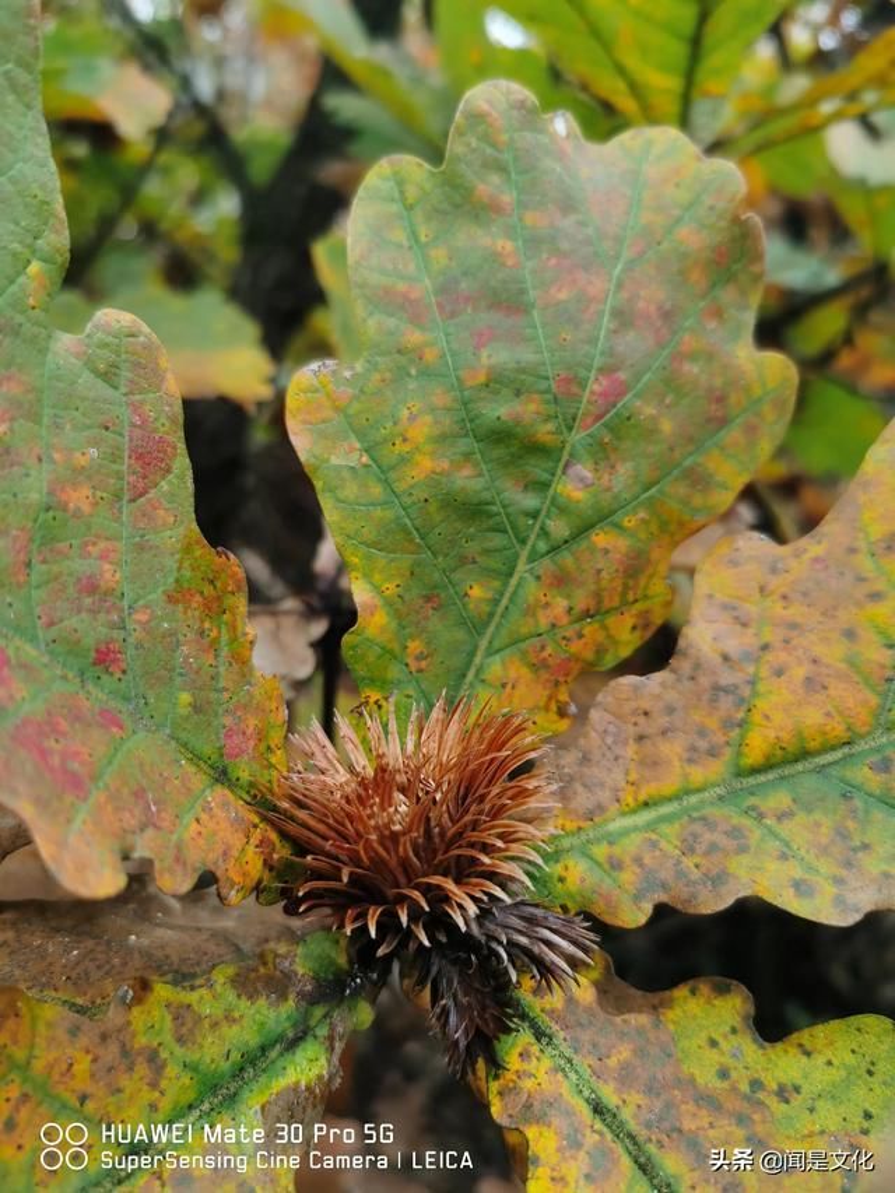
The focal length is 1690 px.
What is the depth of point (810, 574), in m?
0.243
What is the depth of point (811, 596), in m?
0.242
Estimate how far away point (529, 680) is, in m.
0.246
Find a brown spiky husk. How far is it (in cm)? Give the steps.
Pixel: (434, 862)
Edge pixels: (364, 713), (512, 1021)
Size in the image = sqrt((512 - 364)^2 + (1021 - 713)^2) = 342 px
Actual size: about 4.6 cm
Depth = focal length * actual size / size in the image = 1690 * 4.6 / 342 = 22.7 cm
